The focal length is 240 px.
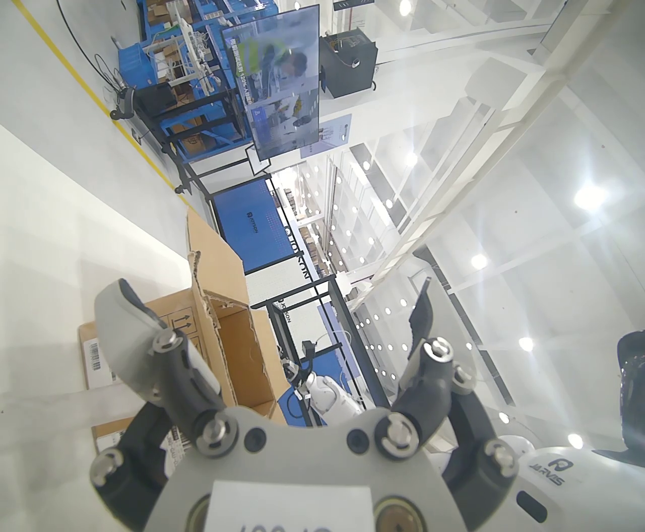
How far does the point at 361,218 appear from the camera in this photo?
6.000m

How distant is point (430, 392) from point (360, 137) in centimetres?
444.0

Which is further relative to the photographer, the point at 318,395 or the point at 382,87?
the point at 382,87

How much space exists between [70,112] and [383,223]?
5.395 m

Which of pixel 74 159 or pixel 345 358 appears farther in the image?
pixel 345 358

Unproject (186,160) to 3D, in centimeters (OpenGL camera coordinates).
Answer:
(-156.6, 140.5, -303.6)

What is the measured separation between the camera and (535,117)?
149.33 inches

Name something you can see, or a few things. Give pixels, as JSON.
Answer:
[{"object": "box", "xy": [222, 332]}]

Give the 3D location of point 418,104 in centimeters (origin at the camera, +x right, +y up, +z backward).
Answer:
(173.6, 261.7, -366.5)

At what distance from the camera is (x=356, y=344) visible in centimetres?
112.2

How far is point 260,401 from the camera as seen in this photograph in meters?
0.534

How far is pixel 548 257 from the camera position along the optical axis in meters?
3.848

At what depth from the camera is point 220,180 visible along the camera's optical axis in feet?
12.400

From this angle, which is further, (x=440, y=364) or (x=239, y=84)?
(x=239, y=84)

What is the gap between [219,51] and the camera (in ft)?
9.414

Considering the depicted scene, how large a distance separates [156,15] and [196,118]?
8.494ft

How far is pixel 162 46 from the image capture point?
2615 mm

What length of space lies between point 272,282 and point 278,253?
0.459 meters
